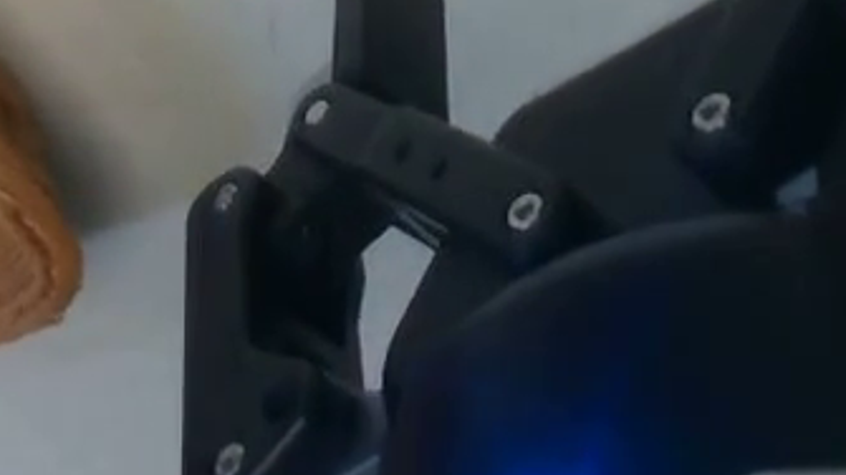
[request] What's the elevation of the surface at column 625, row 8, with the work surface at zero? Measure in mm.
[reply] 0
